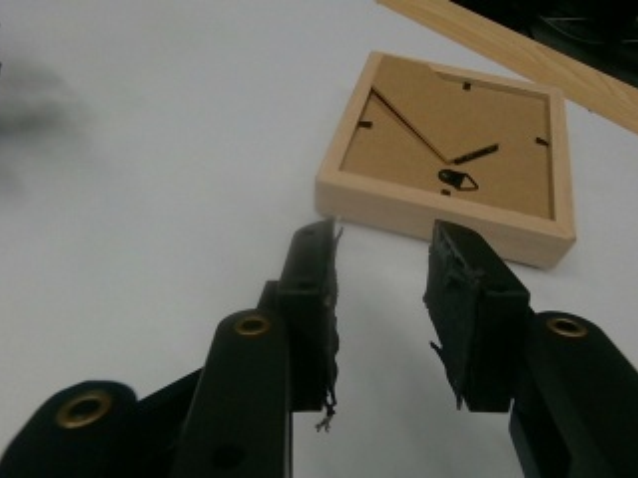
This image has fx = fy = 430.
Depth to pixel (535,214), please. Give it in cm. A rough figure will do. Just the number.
20
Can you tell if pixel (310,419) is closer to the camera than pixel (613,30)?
Yes.
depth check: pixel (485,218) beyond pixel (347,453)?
Yes.
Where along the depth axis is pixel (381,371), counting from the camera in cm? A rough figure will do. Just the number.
18
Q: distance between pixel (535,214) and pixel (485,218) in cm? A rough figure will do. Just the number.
3
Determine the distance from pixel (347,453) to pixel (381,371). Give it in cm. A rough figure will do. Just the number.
3
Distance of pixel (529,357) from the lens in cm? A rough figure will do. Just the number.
7
